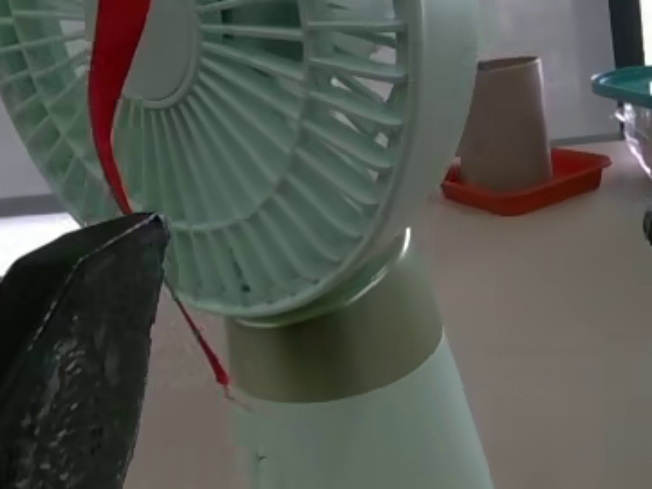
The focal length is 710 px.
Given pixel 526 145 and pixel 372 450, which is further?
pixel 526 145

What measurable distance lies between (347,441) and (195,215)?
0.230ft

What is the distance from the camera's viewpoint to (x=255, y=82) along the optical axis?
0.15 meters

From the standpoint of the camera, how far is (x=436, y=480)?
0.638 ft

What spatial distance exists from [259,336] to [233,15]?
83mm

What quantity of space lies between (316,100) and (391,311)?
68 mm

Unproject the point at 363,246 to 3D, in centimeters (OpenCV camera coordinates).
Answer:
(0.8, 0.0, 14.5)

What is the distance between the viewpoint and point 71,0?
0.584ft

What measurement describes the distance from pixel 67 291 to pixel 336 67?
76 mm

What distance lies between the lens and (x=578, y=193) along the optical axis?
20.39 inches

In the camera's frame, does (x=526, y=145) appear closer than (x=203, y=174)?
No

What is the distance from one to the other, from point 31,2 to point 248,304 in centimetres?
9.8

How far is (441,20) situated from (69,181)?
12.9 centimetres

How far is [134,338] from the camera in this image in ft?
0.29

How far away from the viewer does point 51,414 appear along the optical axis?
0.07m

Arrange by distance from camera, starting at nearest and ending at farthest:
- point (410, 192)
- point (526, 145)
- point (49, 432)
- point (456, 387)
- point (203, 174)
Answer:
point (49, 432)
point (410, 192)
point (203, 174)
point (456, 387)
point (526, 145)

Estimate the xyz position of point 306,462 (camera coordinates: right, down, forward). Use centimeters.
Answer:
(-0.5, 5.7, 19.4)

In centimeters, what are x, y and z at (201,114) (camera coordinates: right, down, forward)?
(-2.8, -3.0, 16.1)

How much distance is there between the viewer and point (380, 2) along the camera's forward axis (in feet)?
0.40

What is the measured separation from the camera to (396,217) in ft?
0.47

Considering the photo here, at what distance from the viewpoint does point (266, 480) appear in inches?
7.97

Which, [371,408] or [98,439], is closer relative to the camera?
[98,439]

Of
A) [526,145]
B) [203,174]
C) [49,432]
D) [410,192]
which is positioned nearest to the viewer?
[49,432]
